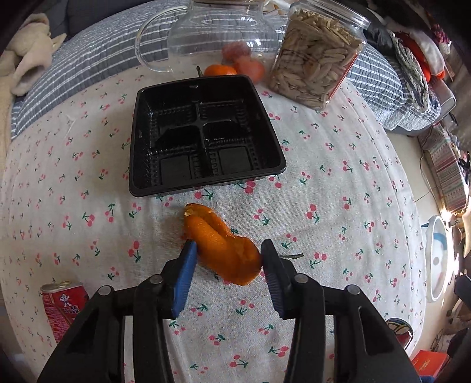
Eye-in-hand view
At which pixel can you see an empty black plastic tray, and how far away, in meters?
column 203, row 135, 0.133 m

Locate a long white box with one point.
not found

